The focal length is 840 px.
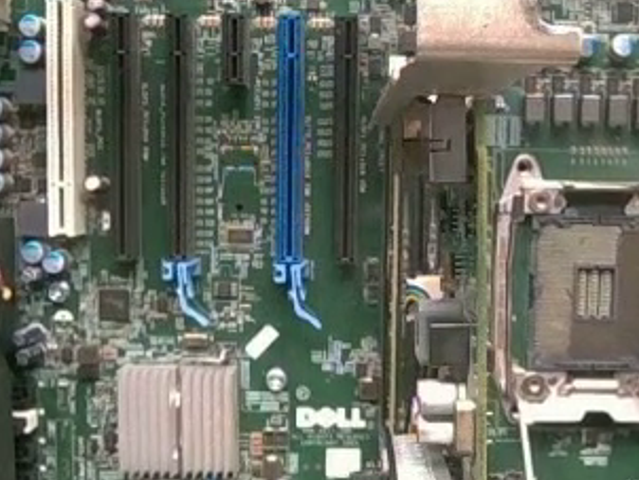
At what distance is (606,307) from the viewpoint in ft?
1.017

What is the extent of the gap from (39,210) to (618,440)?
23.8 cm

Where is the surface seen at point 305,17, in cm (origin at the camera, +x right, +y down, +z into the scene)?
(-0.5, -8.2, 31.0)

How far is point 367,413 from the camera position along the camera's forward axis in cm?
31.9

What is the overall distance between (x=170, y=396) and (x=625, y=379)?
17.3 cm

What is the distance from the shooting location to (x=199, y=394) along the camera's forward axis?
1.037 ft

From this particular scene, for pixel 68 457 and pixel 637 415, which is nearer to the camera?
pixel 637 415

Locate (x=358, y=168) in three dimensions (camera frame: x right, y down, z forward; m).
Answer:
(0.015, -0.027, 0.311)

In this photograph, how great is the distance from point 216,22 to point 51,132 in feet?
0.235

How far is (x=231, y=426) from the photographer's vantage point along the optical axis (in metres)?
0.316

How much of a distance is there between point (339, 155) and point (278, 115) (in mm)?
27

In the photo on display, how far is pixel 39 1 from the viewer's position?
1.032 feet

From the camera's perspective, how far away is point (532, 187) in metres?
0.308

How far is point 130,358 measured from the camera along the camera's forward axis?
1.056 ft

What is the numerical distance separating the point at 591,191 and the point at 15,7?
0.732 ft

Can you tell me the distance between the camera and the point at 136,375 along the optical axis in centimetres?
31.7

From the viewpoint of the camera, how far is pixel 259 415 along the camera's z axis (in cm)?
32.1

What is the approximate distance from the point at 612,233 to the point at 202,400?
16.7 cm

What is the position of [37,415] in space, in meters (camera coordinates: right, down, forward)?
(-0.107, 0.067, 0.324)
